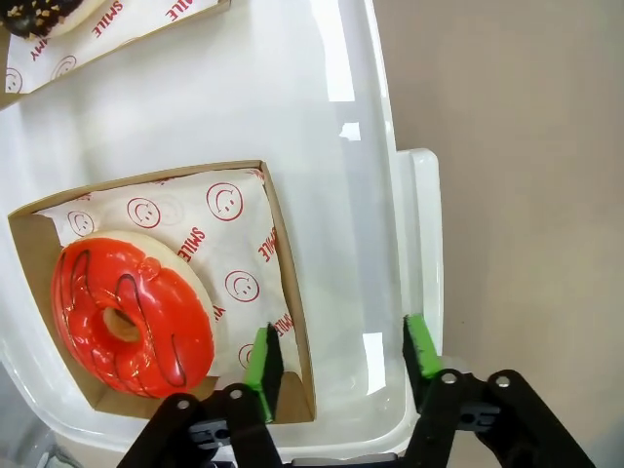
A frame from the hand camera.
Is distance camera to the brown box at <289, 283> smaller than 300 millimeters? Yes.
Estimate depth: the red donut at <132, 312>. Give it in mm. The red donut at <132, 312> appears at a camera distance of 141 millimeters.
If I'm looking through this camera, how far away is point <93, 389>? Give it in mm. Point <93, 389> lies at roughly 173 millimeters from the camera.
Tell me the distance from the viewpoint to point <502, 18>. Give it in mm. The camera sees point <502, 18> at a depth of 129 millimeters.
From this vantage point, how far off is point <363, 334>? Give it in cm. Point <363, 334> appears at a camera distance of 17.8 centimeters.
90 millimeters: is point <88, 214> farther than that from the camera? Yes.
